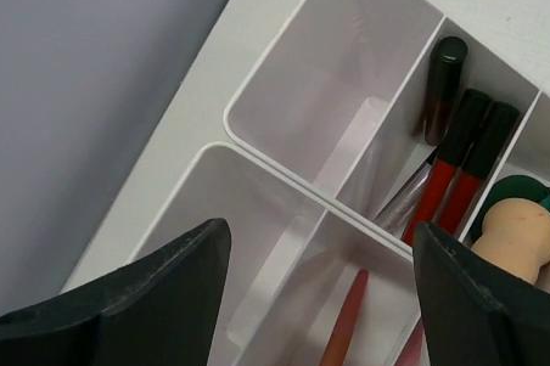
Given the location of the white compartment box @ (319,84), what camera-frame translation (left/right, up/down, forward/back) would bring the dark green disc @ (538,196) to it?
Left by 11.6 cm, up by 5.6 cm, back by 1.7 cm

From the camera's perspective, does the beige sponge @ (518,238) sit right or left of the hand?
Right

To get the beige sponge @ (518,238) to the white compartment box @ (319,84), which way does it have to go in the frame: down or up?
Up

